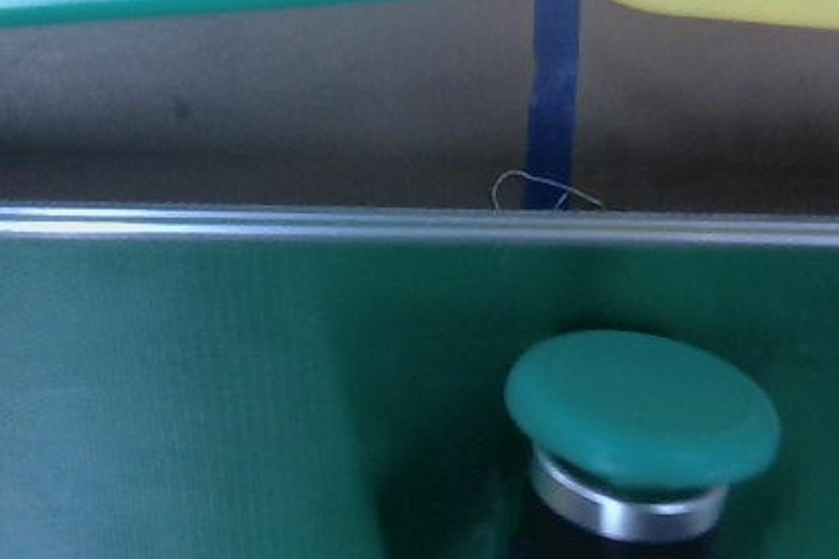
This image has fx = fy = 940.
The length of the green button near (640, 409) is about 0.04 m.
